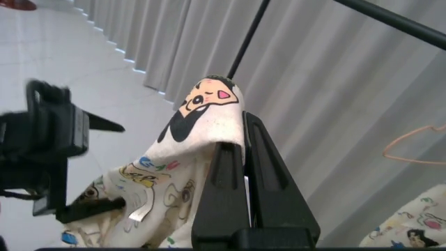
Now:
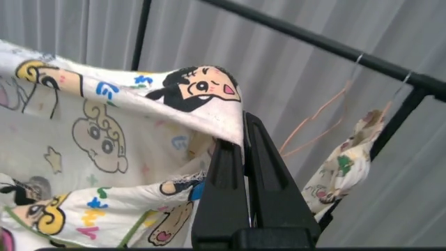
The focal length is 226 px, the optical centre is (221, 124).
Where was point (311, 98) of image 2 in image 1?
[411, 117]
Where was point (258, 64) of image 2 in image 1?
[355, 71]
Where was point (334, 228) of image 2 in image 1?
out of view
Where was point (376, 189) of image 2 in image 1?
out of view
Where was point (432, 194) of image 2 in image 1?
out of view
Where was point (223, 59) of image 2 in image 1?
[314, 62]
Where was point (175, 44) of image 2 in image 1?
[268, 39]
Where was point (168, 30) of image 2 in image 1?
[264, 24]
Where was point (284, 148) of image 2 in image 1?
[363, 164]
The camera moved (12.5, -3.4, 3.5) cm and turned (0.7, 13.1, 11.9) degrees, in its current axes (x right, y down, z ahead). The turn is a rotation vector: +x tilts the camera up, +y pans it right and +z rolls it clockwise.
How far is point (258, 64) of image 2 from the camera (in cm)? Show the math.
Match in image 1: (355, 71)
Lens distortion: small
Without the rotation = (355, 71) rotated by (-0.7, -13.1, -11.9) degrees = (281, 60)
Disparity in x = 281 - 258 = 23 px
Pixels from centre = 281 - 221 = 60 px
Depth = (focal length * move right - pixels from centre * move ahead) / disparity = (226 * 12.5 - 60 * 3.5) / 23 = (2825 - 210) / 23 = 2615 / 23 = 113.7 cm
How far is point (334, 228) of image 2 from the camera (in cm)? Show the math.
Match in image 1: out of view, so can't triangulate
Depth by eye ≈ 117.9 cm
